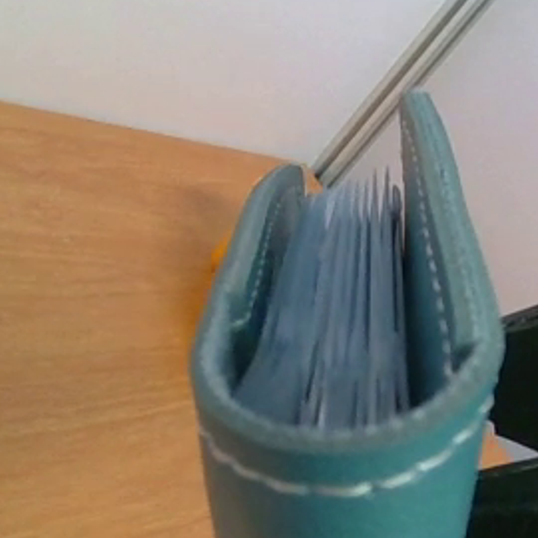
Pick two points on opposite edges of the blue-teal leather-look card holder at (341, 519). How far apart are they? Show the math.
Real size ~ 1.9 cm
Edge pixels: (202, 445), (472, 501)
Apparent size = sqrt((472 - 202)**2 + (501 - 445)**2) = 276 px
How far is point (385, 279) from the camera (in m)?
0.067
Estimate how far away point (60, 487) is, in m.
0.444
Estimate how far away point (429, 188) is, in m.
0.070
